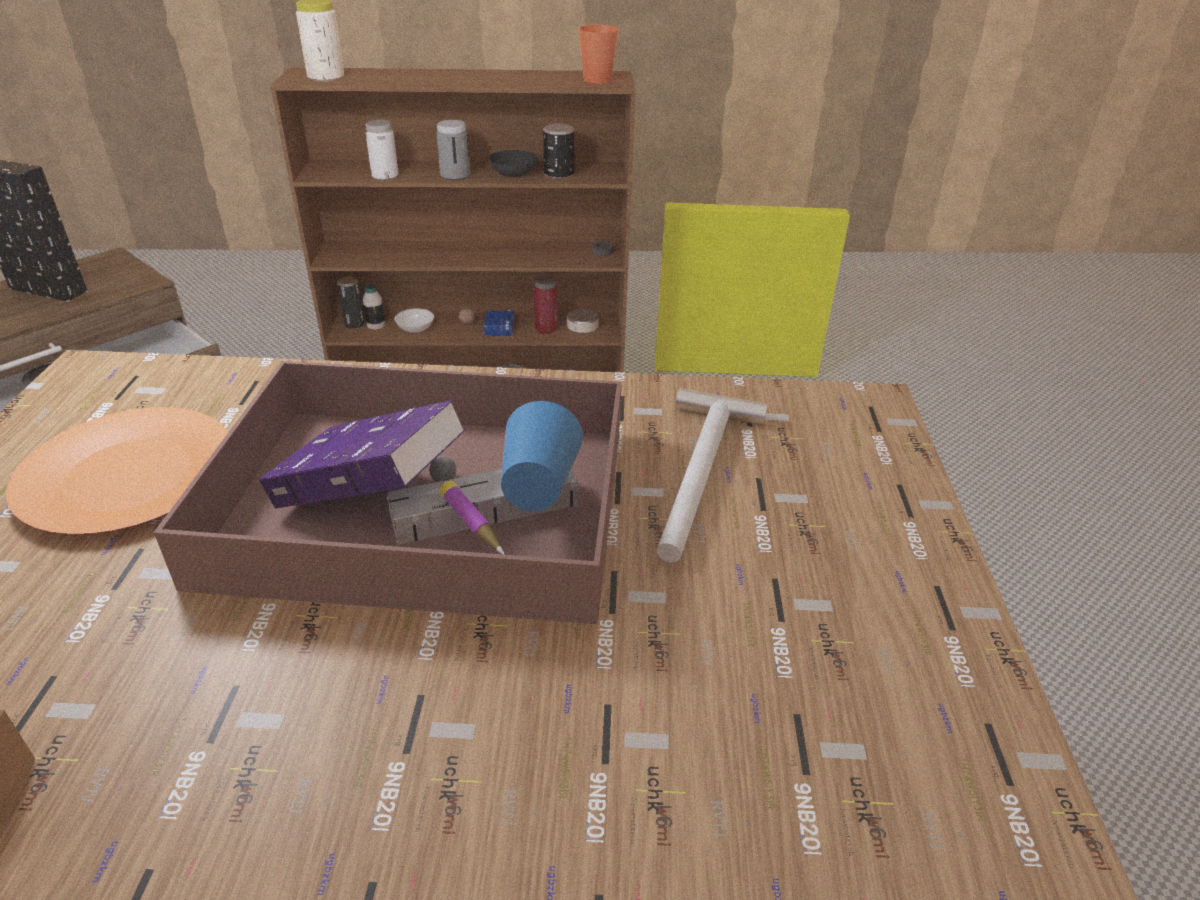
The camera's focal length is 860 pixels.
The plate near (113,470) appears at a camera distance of 949 millimetres.
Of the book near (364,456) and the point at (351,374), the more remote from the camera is the point at (351,374).
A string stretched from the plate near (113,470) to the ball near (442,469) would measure 369 millimetres.
